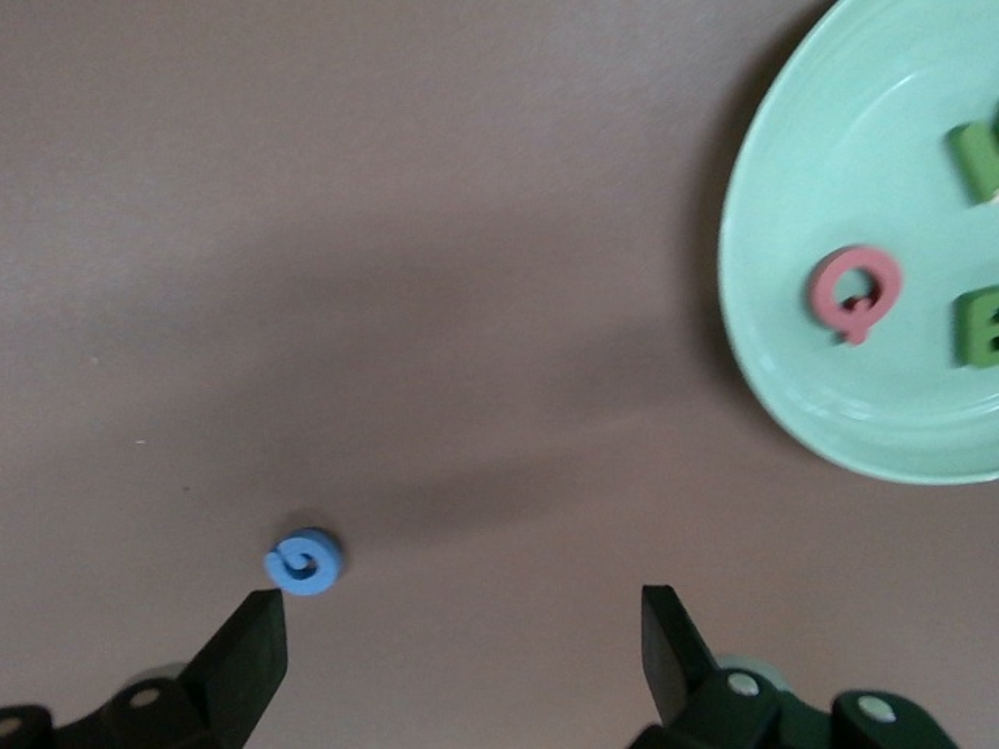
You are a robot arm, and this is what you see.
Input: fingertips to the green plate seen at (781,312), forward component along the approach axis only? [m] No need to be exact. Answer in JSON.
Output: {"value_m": 0.08}
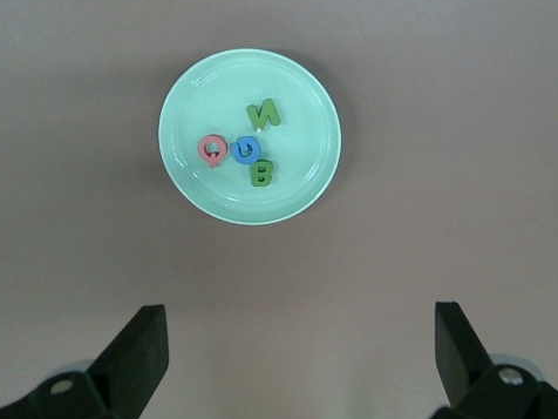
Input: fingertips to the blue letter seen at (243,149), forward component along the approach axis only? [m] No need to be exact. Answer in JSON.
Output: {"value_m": 0.35}
